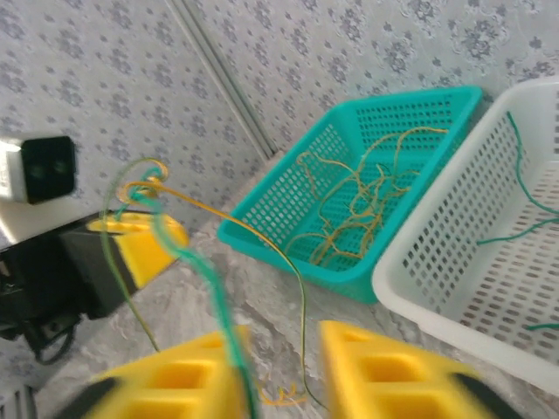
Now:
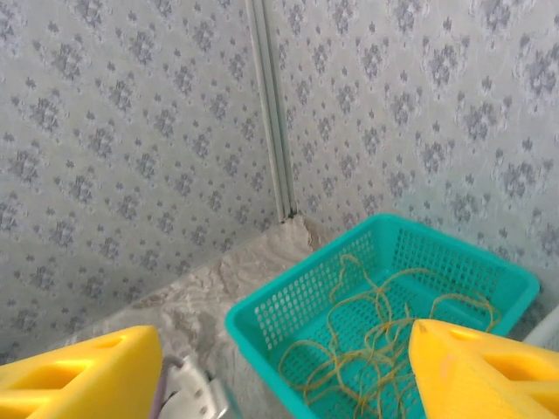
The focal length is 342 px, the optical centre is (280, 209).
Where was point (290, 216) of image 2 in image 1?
[273, 156]
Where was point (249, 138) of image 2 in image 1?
[204, 96]
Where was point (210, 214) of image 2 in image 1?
[197, 177]
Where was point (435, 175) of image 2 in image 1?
[361, 42]
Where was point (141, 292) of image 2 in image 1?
hidden
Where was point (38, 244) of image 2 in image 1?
hidden
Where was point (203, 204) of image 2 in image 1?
[187, 170]
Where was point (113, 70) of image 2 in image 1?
[53, 73]
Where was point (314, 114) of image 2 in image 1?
[247, 46]
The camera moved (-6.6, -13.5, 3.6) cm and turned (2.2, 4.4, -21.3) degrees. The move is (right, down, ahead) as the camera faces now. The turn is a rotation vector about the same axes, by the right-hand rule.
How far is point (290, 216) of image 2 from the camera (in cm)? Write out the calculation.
Match in image 1: (273, 156)
Lens distortion: small
Without the rotation = (273, 156) rotated by (-2.2, -4.4, 21.3) degrees = (265, 165)
Parallax in y = 165 - 216 = -51 px
Pixels from centre = 165 - 209 = -44 px
Depth = (focal length × move down - pixels from centre × move ahead) / parallax = (342 × (-13.5) - (-44) × 3.6) / (-51) = (-4617 - (-158.4)) / (-51) = -4458.6 / (-51) = 87.4 cm
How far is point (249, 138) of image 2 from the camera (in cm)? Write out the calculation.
Match in image 1: (204, 96)
Lens distortion: small
Without the rotation = (204, 96) rotated by (-2.2, -4.4, 21.3) degrees = (222, 84)
Parallax in y = 84 - 138 = -54 px
Pixels from centre = 84 - 209 = -125 px
Depth = (focal length × move down - pixels from centre × move ahead) / parallax = (342 × (-13.5) - (-125) × 3.6) / (-54) = (-4617 - (-450)) / (-54) = -4167 / (-54) = 77.2 cm
